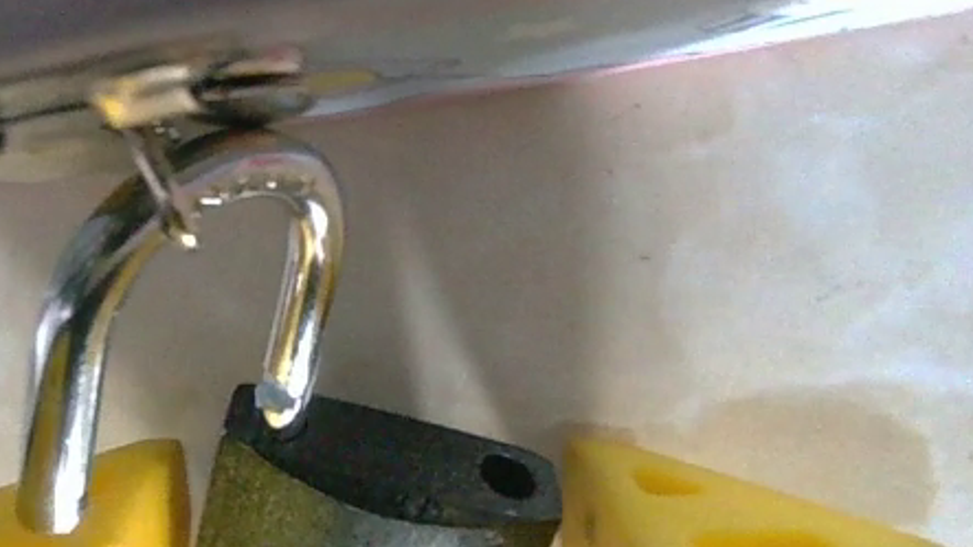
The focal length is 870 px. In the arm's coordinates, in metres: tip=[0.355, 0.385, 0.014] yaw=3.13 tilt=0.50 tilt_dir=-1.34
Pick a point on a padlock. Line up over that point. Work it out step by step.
Padlock: pixel (359, 530)
Where the gripper would land: (375, 483)
Error right in the image: about 0.001 m
Error up in the image: about 0.001 m
Image right, in the arm's axes = (cos(yaw), sin(yaw)) = (cos(3.13), sin(3.13)) = (-1.000, 0.012)
Image up, in the arm's axes = (-sin(yaw), cos(yaw)) = (-0.012, -1.000)
Move = error right * image right + error up * image up = 0.001 * (-1.000, 0.012) + 0.001 * (-0.012, -1.000) = (-0.001, -0.001) m
Target = tip + move = (0.355, 0.385) + (-0.001, -0.001) = (0.354, 0.384) m
Length of the move = sqrt((-0.001)^2 + (-0.001)^2) = 0.001 m
Lined up already (within 0.02 m)? 0.001 < 0.02, so yes
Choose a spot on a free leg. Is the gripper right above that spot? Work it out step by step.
Free leg: pixel (58, 436)
Where the gripper would land: (375, 483)
Error right in the image: about -0.017 m
Error up in the image: about 0.015 m
Image right, in the arm's axes = (cos(yaw), sin(yaw)) = (cos(3.13), sin(3.13)) = (-1.000, 0.012)
Image up, in the arm's axes = (-sin(yaw), cos(yaw)) = (-0.012, -1.000)
Move = error right * image right + error up * image up = -0.017 * (-1.000, 0.012) + 0.015 * (-0.012, -1.000) = (0.017, -0.015) m
Target = tip + move = (0.355, 0.385) + (0.017, -0.015) = (0.372, 0.370) m
Length of the move = sqrt(0.017^2 + (-0.015)^2) = 0.023 m
Lined up (within 0.02 m)? 0.023 >= 0.02, so no
